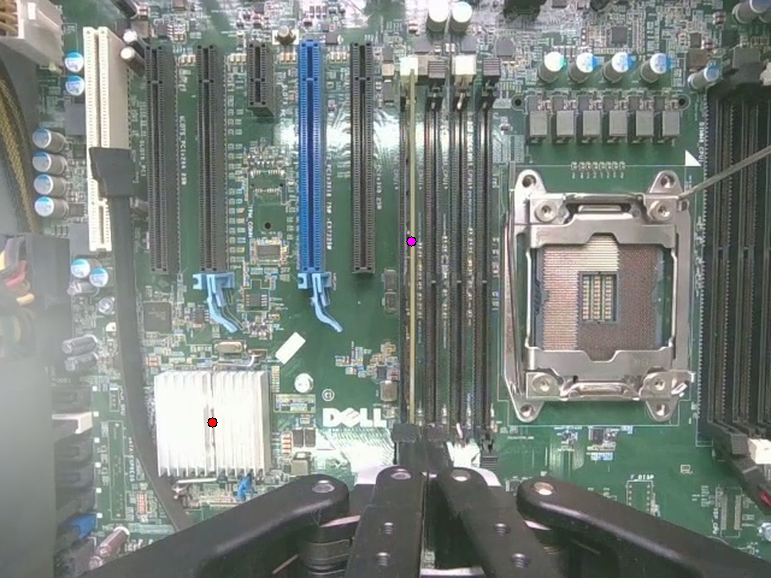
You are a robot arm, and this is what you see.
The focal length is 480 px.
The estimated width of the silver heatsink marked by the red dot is 4.5 centimetres.
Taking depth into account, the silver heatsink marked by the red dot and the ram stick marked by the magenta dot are 10.8 centimetres apart.
